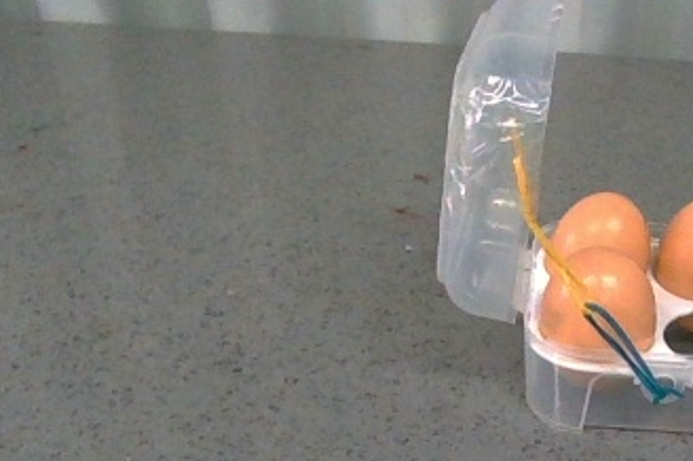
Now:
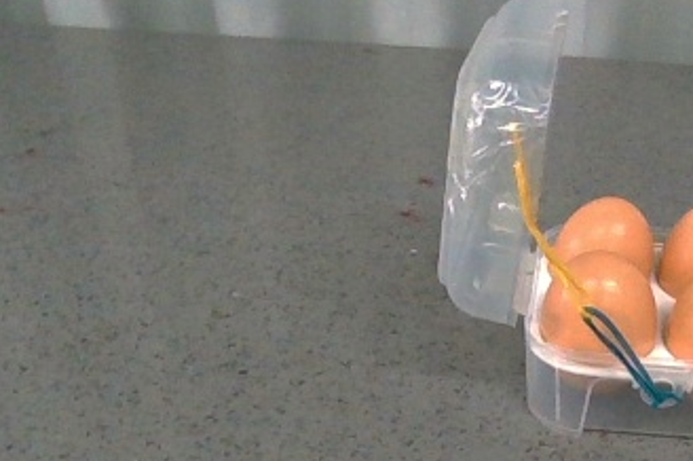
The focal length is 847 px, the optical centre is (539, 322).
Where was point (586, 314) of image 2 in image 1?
[587, 310]
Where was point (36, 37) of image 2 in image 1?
[29, 32]
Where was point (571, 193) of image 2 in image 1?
[568, 189]
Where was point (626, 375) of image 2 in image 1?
[627, 371]
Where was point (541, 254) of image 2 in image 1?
[539, 251]
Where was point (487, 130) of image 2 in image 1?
[485, 125]
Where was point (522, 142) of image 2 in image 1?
[521, 138]
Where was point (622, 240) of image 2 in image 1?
[618, 235]
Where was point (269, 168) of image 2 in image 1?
[263, 164]
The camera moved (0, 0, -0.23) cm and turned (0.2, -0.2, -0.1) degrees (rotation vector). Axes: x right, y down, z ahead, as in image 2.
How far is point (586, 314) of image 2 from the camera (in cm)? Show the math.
Same point in image 1: (587, 310)
Lens distortion: small
Without the rotation = (587, 310) rotated by (-0.2, 0.2, 0.1) degrees = (590, 313)
Parallax in x = 590 - 586 = 4 px, too small to triangulate
Depth ≈ 29.1 cm
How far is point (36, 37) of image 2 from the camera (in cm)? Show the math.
Same point in image 1: (29, 32)
Lens distortion: small
Without the rotation = (29, 32) rotated by (-0.2, 0.2, 0.1) degrees = (34, 35)
Parallax in x = 34 - 36 = -2 px, too small to triangulate
Depth ≈ 72.8 cm
